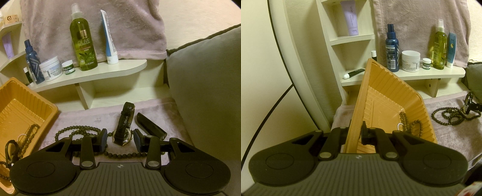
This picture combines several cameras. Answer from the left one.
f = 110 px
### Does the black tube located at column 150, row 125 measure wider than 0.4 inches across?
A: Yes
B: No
A

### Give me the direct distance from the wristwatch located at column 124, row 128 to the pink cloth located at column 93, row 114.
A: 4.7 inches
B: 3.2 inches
A

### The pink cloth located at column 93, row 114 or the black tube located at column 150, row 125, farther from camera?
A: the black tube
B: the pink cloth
B

